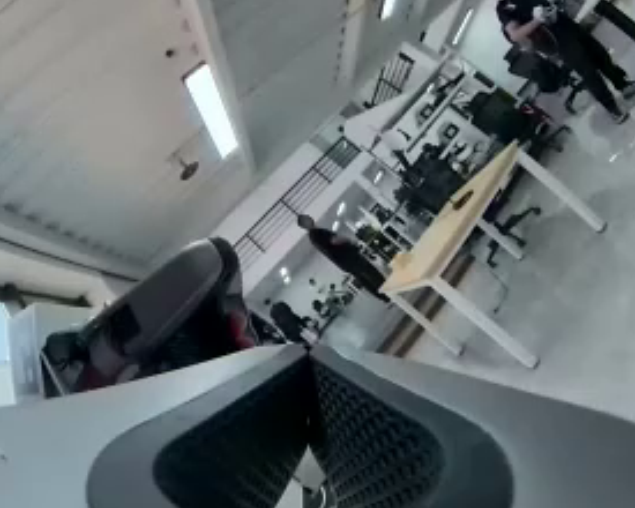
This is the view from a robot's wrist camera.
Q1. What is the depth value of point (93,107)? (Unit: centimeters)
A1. 186.3 cm

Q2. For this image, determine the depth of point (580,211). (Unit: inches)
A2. 69.9 in

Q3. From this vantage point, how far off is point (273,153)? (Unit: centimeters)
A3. 443.6 cm

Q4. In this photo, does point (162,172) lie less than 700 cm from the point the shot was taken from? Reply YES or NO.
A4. YES

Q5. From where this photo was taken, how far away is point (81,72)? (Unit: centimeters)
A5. 160.8 cm

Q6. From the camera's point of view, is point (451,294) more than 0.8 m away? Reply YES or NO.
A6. YES

